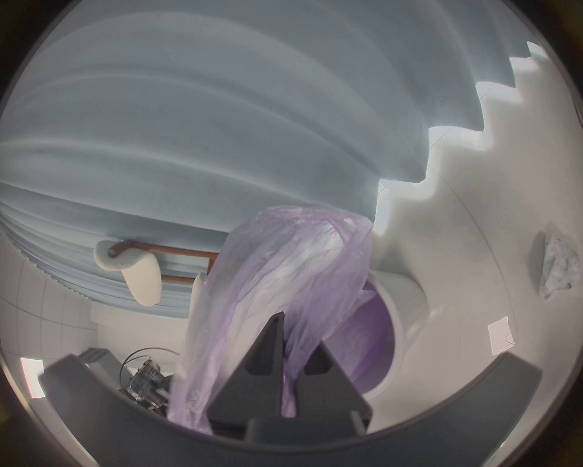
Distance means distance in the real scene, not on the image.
measured distance the point at (392, 222) to the point at (419, 202): 8.8 cm
the point at (312, 149) to the point at (399, 216) dist: 28.5 cm
viewer distance to the point at (168, 239): 40.9 cm
the point at (307, 134) depth estimate: 25.6 cm
